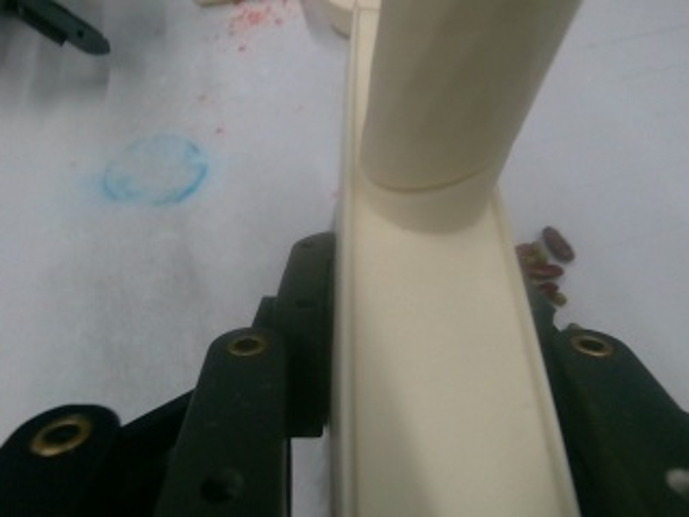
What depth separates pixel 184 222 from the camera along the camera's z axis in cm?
20.0

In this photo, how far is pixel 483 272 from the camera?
82mm

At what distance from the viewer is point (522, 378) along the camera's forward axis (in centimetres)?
7.0

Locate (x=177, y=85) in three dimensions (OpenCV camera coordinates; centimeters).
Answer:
(-9.0, -9.3, 25.3)

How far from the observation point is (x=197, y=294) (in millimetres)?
180

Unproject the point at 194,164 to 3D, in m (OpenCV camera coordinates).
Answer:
(-0.069, -0.044, 0.219)

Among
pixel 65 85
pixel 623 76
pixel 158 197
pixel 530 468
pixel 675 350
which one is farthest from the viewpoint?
pixel 65 85

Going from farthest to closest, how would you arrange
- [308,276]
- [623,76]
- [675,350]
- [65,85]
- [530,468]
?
[65,85] > [623,76] > [675,350] > [308,276] > [530,468]

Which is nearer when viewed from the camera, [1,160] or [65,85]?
[1,160]

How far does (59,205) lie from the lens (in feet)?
0.69

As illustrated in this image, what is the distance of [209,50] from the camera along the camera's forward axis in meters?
0.27

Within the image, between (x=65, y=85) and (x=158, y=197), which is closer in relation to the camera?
(x=158, y=197)

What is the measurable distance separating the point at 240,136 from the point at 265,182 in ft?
0.11

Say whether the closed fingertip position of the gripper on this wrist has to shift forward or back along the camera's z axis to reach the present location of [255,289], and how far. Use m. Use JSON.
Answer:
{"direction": "forward", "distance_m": 0.067}

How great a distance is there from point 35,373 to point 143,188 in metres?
0.09

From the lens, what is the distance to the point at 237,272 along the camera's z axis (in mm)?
184

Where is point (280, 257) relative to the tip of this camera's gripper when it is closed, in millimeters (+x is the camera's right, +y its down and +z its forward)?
(-36, -7, 75)

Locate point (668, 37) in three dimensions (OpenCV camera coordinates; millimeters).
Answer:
(180, -123, 254)

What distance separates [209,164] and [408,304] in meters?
0.17

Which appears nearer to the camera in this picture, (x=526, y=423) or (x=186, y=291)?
(x=526, y=423)

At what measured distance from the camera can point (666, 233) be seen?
183 mm

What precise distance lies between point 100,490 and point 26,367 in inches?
5.56

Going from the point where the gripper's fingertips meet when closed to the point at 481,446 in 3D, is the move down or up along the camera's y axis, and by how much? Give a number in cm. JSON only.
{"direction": "down", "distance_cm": 2.0}

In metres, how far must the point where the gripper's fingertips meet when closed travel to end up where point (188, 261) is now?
0.11

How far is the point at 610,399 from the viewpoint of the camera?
6.1 cm

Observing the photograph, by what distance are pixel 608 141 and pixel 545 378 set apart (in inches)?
7.30
